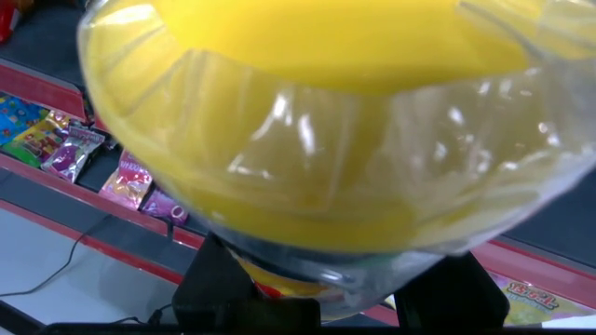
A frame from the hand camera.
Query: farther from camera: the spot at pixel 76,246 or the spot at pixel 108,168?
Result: the spot at pixel 76,246
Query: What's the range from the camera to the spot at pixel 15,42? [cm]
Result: 42.8 cm
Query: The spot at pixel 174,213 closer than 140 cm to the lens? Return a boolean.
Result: true
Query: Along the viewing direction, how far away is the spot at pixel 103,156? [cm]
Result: 81.8 cm
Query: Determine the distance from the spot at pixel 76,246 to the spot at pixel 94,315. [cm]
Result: 26.5 cm
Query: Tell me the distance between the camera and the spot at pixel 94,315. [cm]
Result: 103.7 cm
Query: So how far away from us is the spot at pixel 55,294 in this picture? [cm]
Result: 105.2 cm
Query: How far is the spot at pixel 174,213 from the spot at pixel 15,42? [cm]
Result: 42.5 cm
